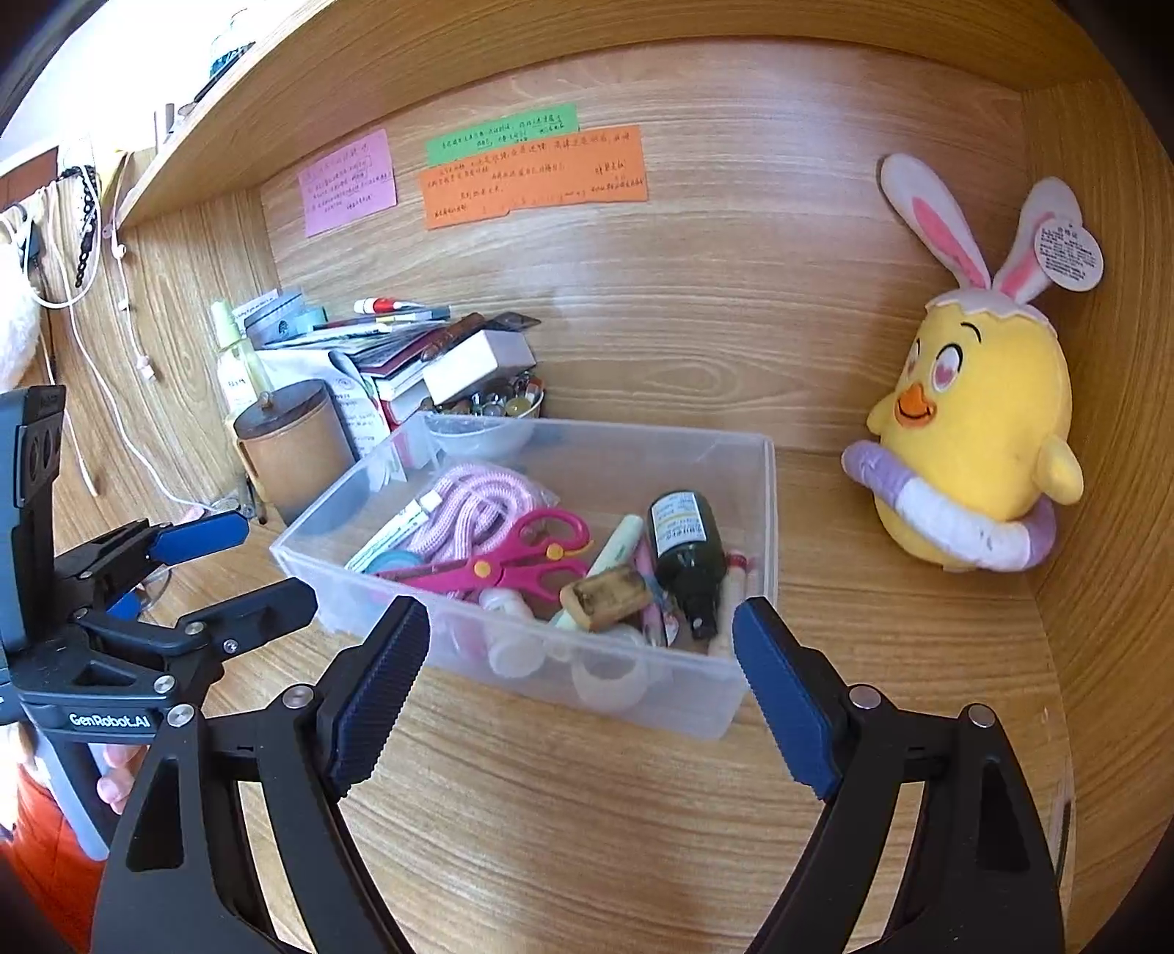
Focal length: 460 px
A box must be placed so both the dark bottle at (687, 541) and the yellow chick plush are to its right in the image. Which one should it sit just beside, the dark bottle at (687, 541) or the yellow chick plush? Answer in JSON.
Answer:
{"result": "the dark bottle"}
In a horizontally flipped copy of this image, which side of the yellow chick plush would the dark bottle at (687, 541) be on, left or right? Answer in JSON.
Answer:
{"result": "right"}
